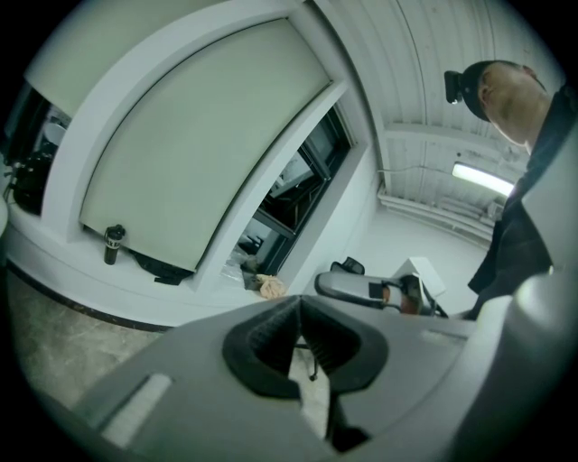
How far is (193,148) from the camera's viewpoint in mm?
522

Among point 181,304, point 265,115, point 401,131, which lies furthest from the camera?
point 401,131

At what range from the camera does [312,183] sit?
1540 mm

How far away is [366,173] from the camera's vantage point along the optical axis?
5.227 ft

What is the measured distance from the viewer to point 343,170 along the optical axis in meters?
1.46

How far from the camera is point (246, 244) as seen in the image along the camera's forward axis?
6.706 feet

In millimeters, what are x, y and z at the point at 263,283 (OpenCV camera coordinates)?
(-276, 496, 1150)

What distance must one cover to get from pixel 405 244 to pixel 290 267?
206.7 centimetres

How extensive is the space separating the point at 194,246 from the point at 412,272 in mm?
893

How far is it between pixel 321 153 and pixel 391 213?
1.82m

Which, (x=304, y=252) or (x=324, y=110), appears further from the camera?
(x=304, y=252)

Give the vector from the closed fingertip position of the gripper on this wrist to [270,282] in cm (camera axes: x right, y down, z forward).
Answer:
(-22.3, 44.3, 106.8)

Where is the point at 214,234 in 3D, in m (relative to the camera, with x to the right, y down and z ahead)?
(-0.485, 0.034, 0.758)

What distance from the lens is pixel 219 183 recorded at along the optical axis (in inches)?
26.12

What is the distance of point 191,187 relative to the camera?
577 mm

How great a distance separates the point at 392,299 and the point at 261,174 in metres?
0.77

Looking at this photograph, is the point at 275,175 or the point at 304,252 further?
the point at 304,252

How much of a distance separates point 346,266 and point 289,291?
705 millimetres

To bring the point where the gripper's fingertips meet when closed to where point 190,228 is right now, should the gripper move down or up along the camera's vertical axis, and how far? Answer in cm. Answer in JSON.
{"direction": "up", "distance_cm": 5.3}

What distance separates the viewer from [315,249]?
132.8cm

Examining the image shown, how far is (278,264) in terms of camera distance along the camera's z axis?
1408 mm

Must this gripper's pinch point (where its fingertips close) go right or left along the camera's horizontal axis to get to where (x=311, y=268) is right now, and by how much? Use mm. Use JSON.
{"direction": "right", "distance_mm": 174}

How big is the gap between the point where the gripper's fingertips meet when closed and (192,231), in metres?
0.77

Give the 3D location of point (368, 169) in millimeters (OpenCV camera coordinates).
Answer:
(1005, -802, 1608)

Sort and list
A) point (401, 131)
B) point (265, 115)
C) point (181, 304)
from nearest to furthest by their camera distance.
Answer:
point (181, 304) → point (265, 115) → point (401, 131)

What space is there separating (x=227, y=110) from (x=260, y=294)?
4.438 feet

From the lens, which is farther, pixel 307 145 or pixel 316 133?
pixel 316 133
